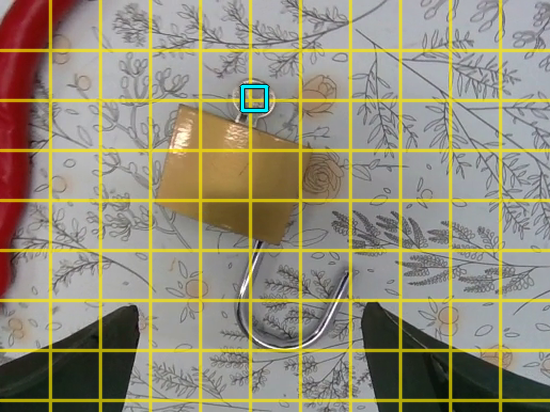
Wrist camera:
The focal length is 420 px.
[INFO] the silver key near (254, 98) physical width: 20 mm
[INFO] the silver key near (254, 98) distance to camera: 198 mm
